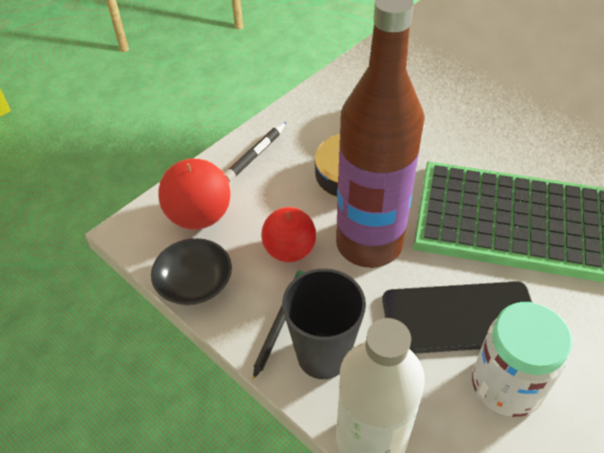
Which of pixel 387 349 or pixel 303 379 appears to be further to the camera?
pixel 303 379

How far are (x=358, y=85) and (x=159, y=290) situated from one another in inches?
11.52

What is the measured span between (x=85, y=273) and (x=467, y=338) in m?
1.143

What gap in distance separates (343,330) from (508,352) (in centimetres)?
16.3

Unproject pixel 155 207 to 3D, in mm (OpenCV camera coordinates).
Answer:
(-173, -23, 776)

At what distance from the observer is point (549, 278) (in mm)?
703

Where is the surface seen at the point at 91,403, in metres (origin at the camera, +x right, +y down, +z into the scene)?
(-0.438, 0.367, 1.362)

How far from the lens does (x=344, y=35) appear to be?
214.3cm

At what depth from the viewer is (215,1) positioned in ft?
7.477

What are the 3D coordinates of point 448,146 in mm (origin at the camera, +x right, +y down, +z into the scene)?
(186, -101, 830)

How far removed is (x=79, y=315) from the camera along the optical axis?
1495mm

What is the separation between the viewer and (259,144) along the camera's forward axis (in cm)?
81.9

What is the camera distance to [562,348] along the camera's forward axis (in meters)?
0.541

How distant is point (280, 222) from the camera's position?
68.7 centimetres

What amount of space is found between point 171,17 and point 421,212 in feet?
5.682

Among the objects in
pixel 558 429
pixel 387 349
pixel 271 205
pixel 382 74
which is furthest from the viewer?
pixel 271 205

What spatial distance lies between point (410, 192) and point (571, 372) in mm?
233

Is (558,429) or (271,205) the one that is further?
(271,205)

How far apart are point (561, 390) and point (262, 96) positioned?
1487 millimetres

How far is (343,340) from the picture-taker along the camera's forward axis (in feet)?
1.839

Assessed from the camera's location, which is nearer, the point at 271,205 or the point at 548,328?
the point at 548,328

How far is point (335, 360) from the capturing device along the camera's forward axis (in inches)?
23.42

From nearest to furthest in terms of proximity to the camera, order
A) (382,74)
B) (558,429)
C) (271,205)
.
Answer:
1. (382,74)
2. (558,429)
3. (271,205)
